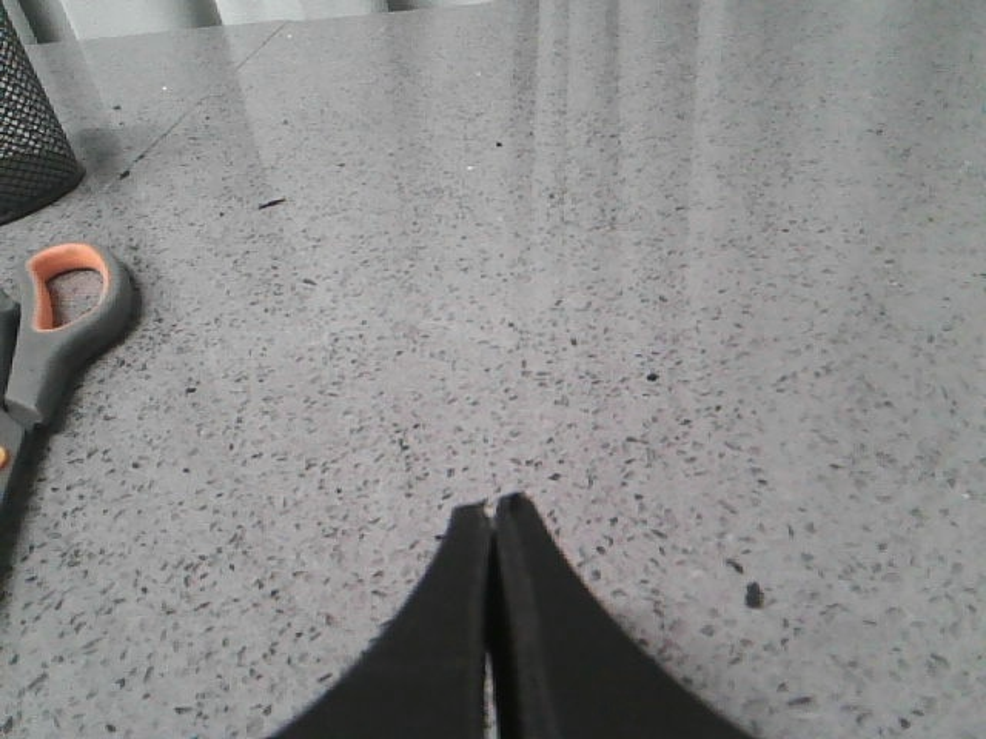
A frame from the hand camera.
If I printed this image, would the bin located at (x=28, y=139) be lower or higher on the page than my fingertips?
Higher
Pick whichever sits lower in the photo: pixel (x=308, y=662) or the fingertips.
Pixel (x=308, y=662)
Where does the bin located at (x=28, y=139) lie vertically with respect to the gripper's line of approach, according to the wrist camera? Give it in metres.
0.041 m up
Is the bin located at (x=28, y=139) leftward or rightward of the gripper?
Left
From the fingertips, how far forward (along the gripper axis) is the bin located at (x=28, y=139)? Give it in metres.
0.253 m
